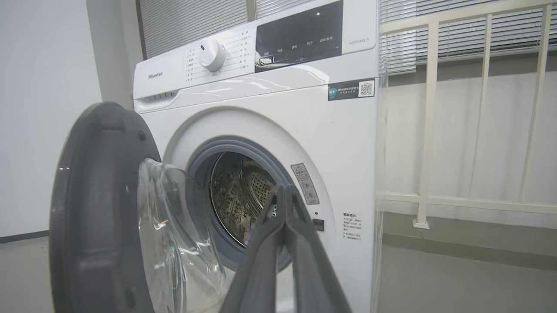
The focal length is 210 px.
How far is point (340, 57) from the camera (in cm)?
31.3
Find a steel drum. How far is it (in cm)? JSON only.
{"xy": [239, 195], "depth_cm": 87.7}
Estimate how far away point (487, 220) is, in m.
1.062
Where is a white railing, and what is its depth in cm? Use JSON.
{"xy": [431, 130], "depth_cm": 101.6}
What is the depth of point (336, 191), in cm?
34.8
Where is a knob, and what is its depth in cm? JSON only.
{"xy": [212, 55], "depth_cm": 41.4}
